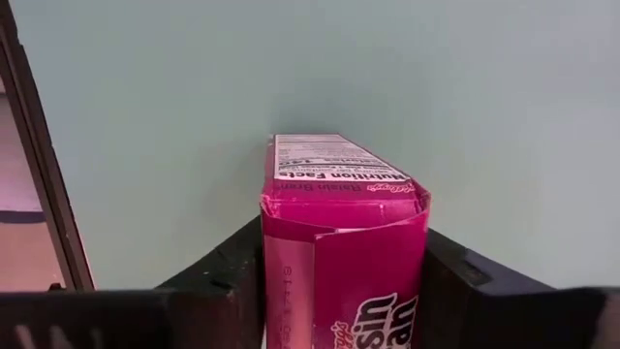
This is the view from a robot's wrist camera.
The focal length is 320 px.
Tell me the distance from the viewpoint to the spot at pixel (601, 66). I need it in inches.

6.8 inches

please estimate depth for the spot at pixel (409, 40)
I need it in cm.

17.6 centimetres

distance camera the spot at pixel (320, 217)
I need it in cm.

6.6 centimetres

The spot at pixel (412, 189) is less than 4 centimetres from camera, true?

Nope

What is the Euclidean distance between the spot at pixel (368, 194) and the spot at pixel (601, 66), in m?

0.191 metres

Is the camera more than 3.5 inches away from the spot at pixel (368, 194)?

Nope

